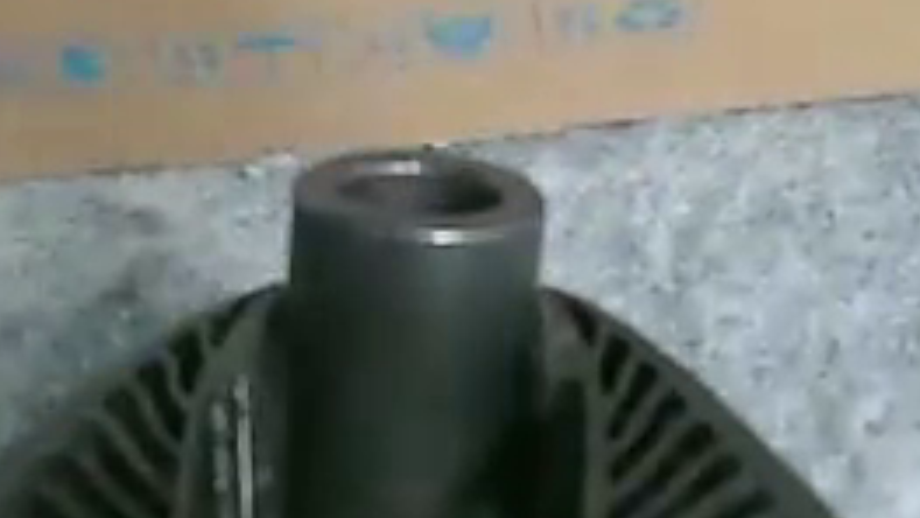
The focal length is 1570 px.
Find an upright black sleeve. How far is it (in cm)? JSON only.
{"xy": [407, 400], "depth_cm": 11.5}
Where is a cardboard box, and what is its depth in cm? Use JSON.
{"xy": [344, 36], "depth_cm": 18.3}
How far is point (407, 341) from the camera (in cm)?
11.4
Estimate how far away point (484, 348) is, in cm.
11.6
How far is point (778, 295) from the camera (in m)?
0.189
